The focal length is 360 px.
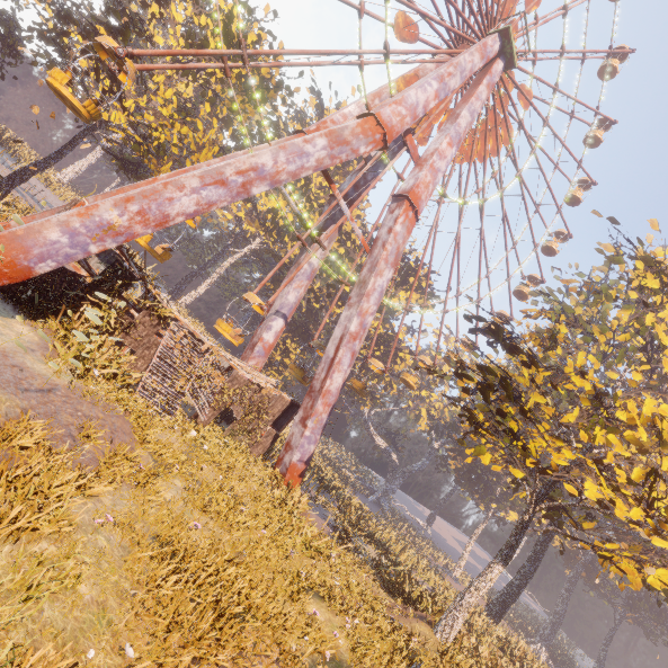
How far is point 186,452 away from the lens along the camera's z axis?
12.8m

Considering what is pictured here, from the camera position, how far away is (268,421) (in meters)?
19.5

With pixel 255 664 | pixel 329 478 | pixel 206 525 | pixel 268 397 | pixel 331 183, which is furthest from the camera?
pixel 329 478

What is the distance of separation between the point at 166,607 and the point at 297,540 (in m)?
7.32

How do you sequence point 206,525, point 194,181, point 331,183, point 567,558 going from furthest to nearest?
point 567,558, point 331,183, point 194,181, point 206,525

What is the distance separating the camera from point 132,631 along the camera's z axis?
5167 millimetres

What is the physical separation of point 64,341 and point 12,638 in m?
10.6

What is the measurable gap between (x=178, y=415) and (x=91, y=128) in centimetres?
2031

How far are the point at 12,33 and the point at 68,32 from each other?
1167cm

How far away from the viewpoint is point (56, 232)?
9.91m

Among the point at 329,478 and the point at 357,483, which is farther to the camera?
the point at 357,483

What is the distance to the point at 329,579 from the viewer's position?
12491mm

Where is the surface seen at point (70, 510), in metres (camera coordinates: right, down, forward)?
(-4.12, 2.77, 5.59)

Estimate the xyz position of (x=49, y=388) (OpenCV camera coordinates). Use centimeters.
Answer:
(-704, 134, 885)

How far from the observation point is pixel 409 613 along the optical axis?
14.0 m

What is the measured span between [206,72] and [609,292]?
26.1 m

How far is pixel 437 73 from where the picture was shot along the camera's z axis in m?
18.2

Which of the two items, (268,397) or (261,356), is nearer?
(268,397)

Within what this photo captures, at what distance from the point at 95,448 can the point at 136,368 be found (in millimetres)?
6642

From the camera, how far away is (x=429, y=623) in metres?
14.2

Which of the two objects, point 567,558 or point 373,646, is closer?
point 373,646

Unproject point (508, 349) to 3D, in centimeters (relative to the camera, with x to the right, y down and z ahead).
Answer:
(598, 55, 1239)

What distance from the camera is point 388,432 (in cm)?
6797
